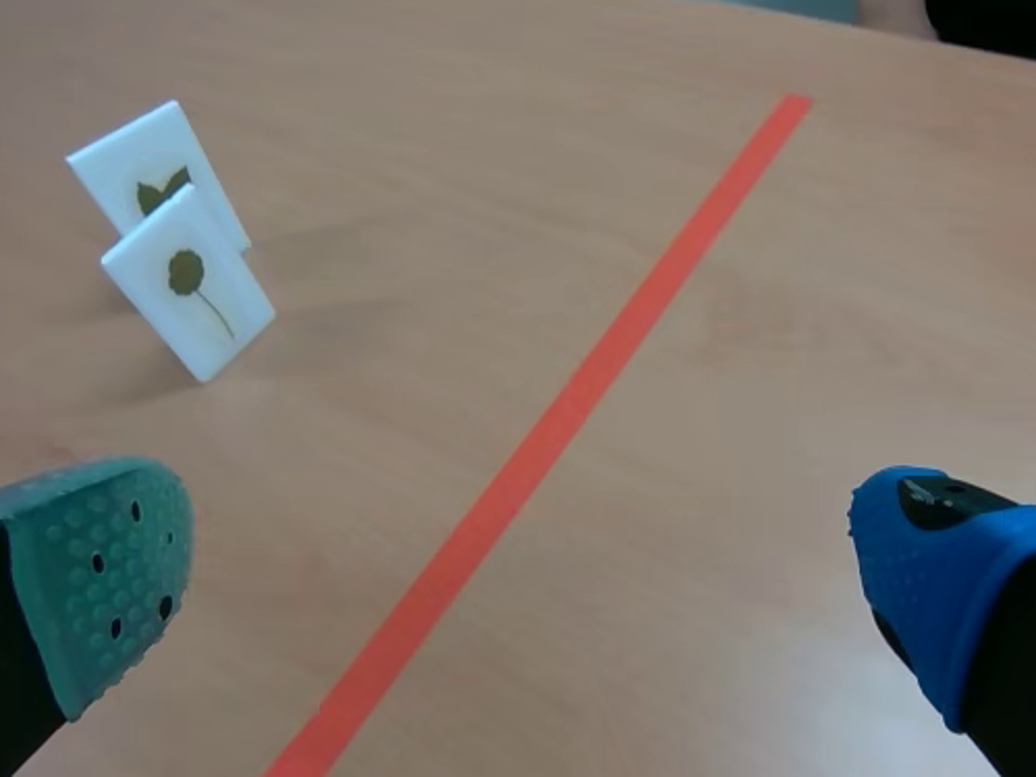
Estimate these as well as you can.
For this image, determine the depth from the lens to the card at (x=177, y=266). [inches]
15.2 inches
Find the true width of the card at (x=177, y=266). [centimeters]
5.7 centimeters
